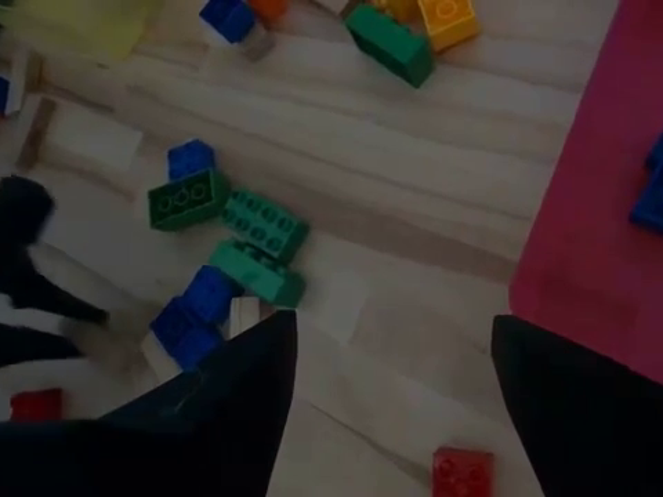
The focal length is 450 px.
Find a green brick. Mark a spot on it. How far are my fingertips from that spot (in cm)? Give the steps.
Where the fingertips would meet: at (402, 328), depth ≈ 10.9 cm
Green brick: at (275, 283), depth ≈ 29.9 cm
Ahead = object depth − fingertip depth = 29.9 − 10.9 = 19.0 cm
Right of the fingertips ≈ -6.6 cm
Down from the fingertips ≈ 0.3 cm
Straight-line distance = √(ahead² + right² + down²) = √(19.0² + (-6.6)² + 0.3²) = 20.1 cm
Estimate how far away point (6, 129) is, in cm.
49.3
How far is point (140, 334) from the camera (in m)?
0.371
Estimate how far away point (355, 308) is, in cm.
31.0
